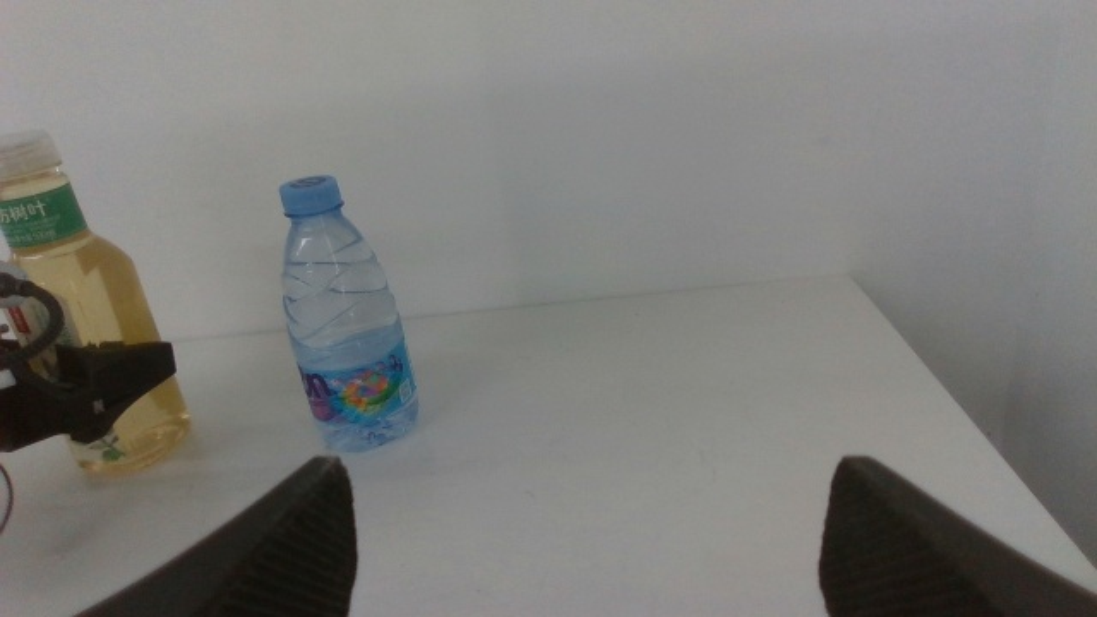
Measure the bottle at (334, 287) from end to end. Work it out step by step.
Physical span ≈ 16.6 cm
Edge pixels: (307, 177), (374, 446)
Span in the image = sqrt((374 - 307)^2 + (446 - 177)^2) = 277 px
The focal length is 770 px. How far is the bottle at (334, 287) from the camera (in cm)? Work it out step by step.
Depth = focal length * physical span / span in the image = 770 * 16.6 / 277 = 46.1 cm
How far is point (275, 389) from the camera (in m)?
0.56
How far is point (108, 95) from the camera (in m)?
0.59
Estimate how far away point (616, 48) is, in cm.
56.6
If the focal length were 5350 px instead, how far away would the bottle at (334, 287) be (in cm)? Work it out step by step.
Depth = focal length * physical span / span in the image = 5350 * 16.6 / 277 = 320.6 cm
